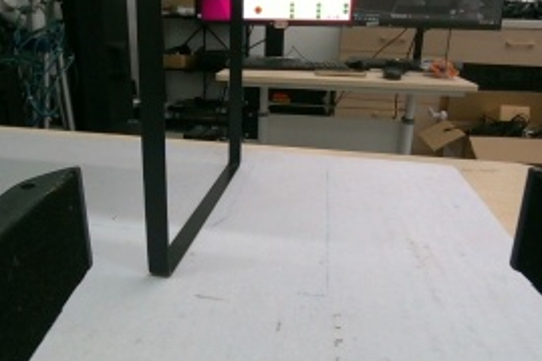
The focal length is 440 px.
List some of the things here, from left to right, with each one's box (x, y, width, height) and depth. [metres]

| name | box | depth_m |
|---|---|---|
| cardboard box | [163, 54, 32, 17] | 3.156 |
| black computer keyboard | [242, 56, 109, 15] | 1.573 |
| wooden desk | [244, 69, 234, 86] | 1.297 |
| black computer mouse | [383, 65, 22, 16] | 1.374 |

